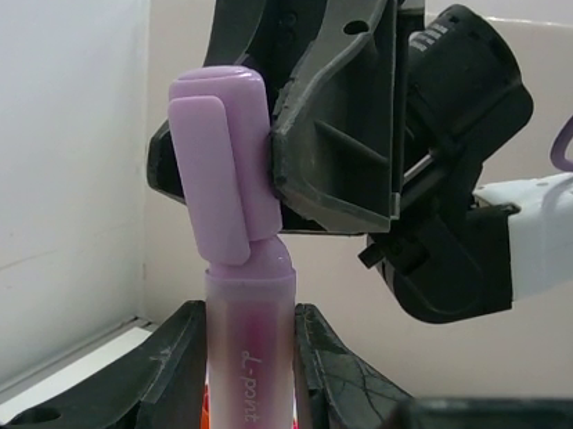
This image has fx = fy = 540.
Q: Estimate the distance from the camera to the point at <263, 367>. Measure in centimetres. No need to be exact.
A: Seen from the camera, the point at <263, 367> lies at a depth of 14cm.
Q: How long would a straight line from the point at <546, 2> to the point at <255, 134> be? Measure in centimetres. No need to be exact.
A: The actual distance between the point at <546, 2> and the point at <255, 134> is close to 170cm.
Q: Length of the straight line joining the point at <176, 370> and the point at <338, 324>? Measure in centimetres. No need to be exact.
A: distance from the point at <176, 370> to the point at <338, 324> is roughly 78cm
Q: In terms of distance to the camera, which is greater: the point at <338, 324> or the point at <176, 370>?
A: Of the point at <338, 324> and the point at <176, 370>, the more distant from the viewpoint is the point at <338, 324>.
Q: What's the camera's distance to the point at <255, 134>? Measure in centimetres. No need to be exact.
A: In this image, the depth of the point at <255, 134> is roughly 13cm.
